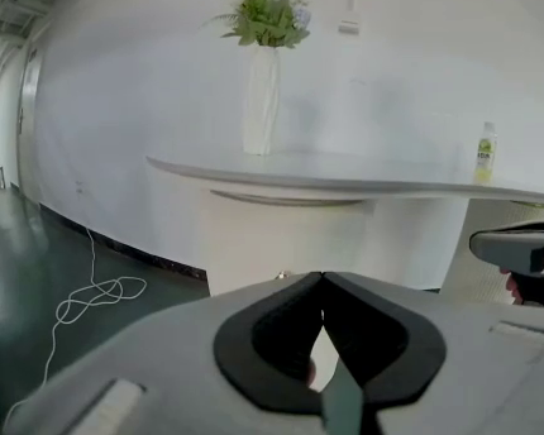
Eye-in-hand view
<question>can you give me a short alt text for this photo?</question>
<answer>a wrist-camera view of a gripper in front of a white counter against a white wall.</answer>
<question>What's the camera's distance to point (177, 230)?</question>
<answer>~1.022 m.</answer>
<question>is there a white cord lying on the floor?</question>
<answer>yes, on the left</answer>
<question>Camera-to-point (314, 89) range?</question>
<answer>~0.638 m.</answer>
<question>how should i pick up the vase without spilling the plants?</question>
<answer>grip its body, keep it upright</answer>
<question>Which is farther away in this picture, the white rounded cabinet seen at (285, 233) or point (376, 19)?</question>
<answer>Point (376, 19).</answer>
